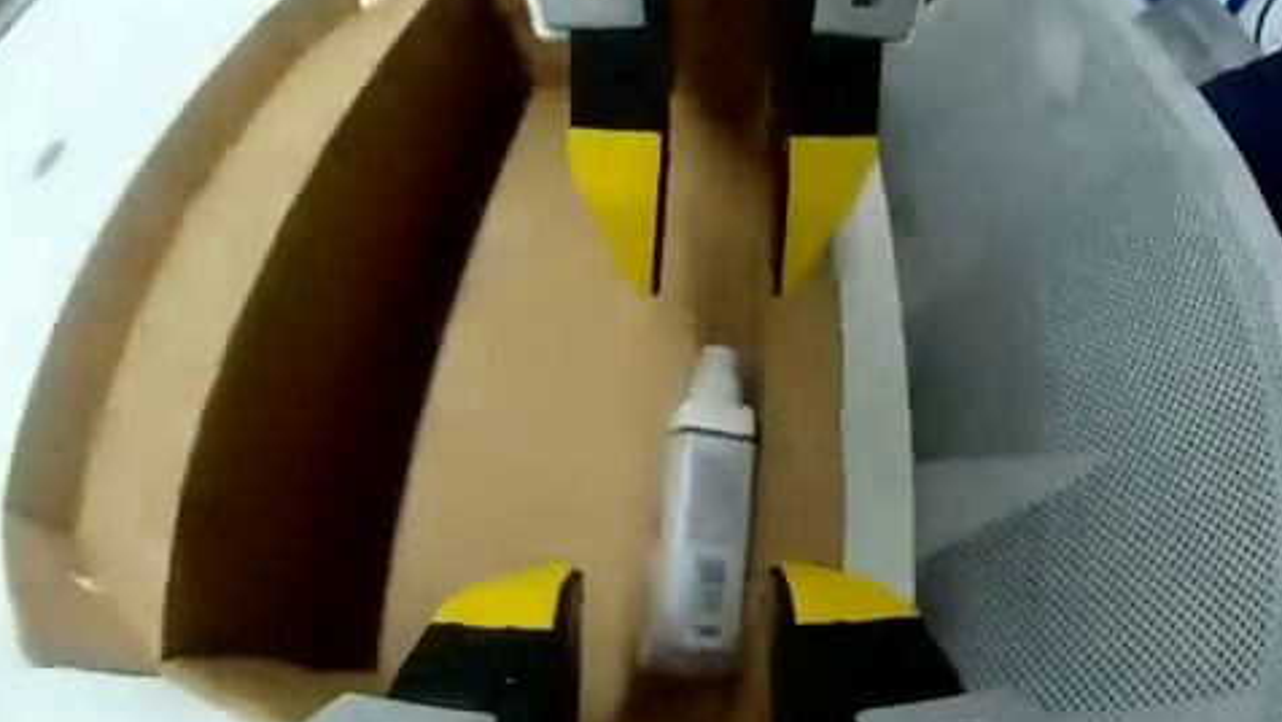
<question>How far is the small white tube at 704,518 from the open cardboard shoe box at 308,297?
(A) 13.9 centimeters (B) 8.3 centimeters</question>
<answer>A</answer>
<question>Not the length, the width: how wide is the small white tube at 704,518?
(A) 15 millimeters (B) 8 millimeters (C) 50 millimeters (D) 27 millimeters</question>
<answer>D</answer>
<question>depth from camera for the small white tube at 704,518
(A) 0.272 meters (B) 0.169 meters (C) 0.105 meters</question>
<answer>B</answer>
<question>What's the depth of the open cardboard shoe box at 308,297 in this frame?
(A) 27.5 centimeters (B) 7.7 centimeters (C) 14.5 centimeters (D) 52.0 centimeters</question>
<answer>C</answer>
